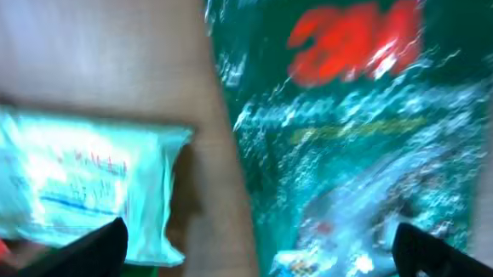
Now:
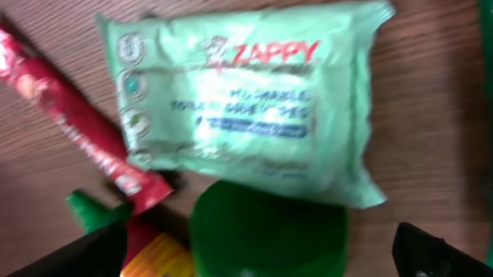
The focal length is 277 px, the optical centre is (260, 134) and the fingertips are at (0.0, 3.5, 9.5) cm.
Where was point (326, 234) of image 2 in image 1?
out of view
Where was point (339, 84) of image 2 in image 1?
[147, 183]
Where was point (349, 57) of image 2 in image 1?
[157, 165]
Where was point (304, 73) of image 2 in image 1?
[122, 173]
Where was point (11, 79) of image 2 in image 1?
out of view
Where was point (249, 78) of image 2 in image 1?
[80, 171]
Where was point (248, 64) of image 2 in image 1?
[80, 160]
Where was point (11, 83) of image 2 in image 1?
out of view
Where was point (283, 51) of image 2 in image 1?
[109, 155]
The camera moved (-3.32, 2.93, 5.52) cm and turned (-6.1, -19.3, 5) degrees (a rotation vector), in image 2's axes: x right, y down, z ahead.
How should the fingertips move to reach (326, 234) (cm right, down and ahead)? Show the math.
Same point in image 1: out of view, so can't triangulate
Estimated depth ≈ 10.6 cm
Right of the camera = (x - centre x) · depth / focal length = (326 - 260) · 10.6 / 277 = 2.5 cm
Down from the camera = (y - centre y) · depth / focal length = (234 - 134) · 10.6 / 277 = 3.8 cm
From the fingertips = (right, down, depth) - fingertips = (2.5, 3.8, 10.6) - (0.0, 3.5, 9.5) = (2.5, 0.3, 1.1) cm
If I closed now, would that point be between the fingertips? maybe
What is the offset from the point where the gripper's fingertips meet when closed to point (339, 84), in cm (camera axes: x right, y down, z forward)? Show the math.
Same point in image 1: (147, 183)
Lens distortion: small
With the camera's turn undone = (147, 183) rotated by (6.1, 19.3, -5) degrees = (250, 155)
Shift in x = 250 - 339 = -89 px
Pixels from centre = 250 - 260 = -10 px
Depth = (focal length · move right - pixels from centre · move ahead) / shift = (277 · (-3.32) - (-10) · 5.52) / (-89) = (-919.64 - (-55.2)) / (-89) = -864.44 / (-89) = 9.7 cm
Right of the camera = (x - centre x) · depth / focal length = (339 - 260) · 9.7 / 277 = 2.8 cm
Down from the camera = (y - centre y) · depth / focal length = (84 - 134) · 9.7 / 277 = -1.8 cm
From the fingertips = (right, down, depth) - fingertips = (2.8, -1.8, 9.7) - (0.0, 3.5, 9.5) = (2.8, -5.3, 0.2) cm
If I closed now, would that point be between the fingertips? no
